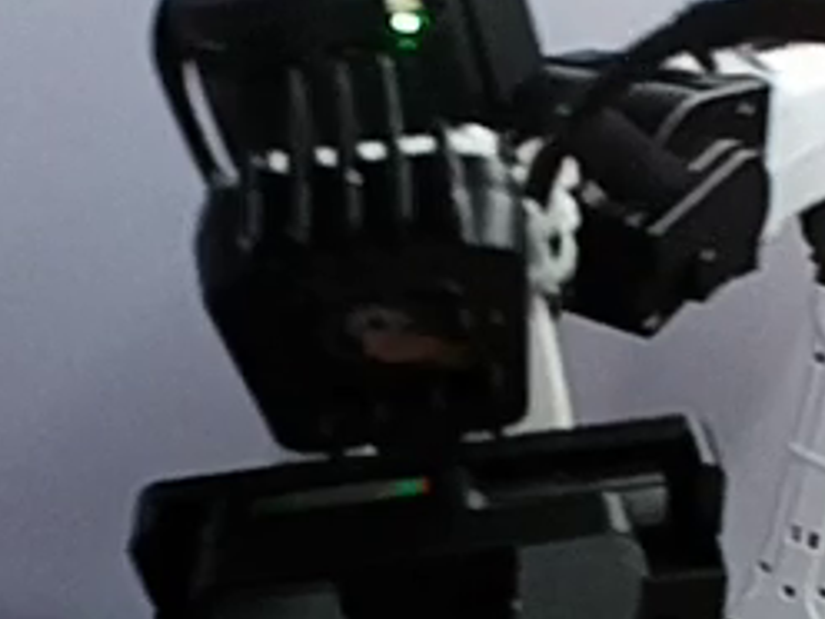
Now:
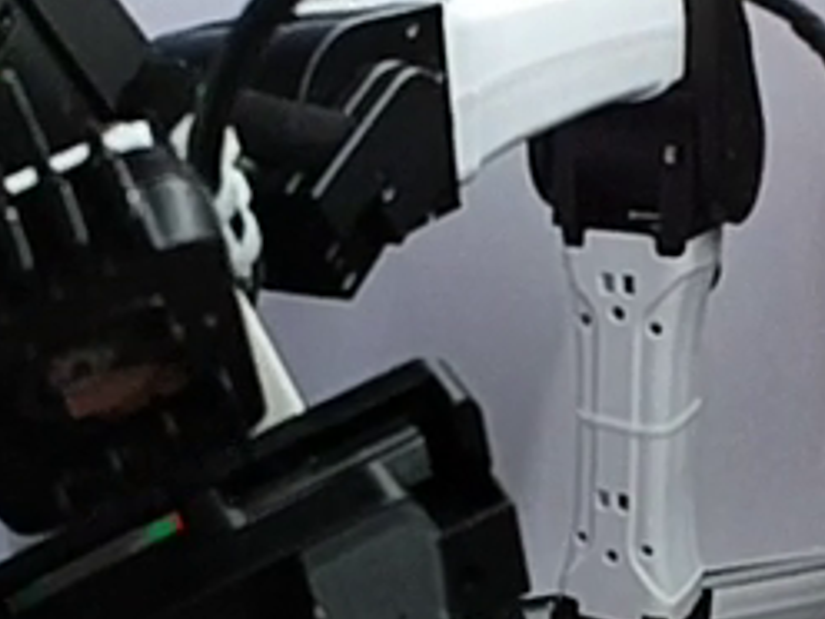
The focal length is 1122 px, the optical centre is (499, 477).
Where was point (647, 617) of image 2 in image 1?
out of view
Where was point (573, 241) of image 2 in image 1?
out of view
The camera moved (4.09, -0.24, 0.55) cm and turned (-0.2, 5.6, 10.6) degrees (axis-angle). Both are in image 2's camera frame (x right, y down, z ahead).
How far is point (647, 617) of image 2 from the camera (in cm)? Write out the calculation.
In image 1: out of view, so can't triangulate
Estimated depth ~ 53.7 cm
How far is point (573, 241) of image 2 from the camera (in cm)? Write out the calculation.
In image 1: out of view, so can't triangulate
Estimated depth ~ 49.3 cm
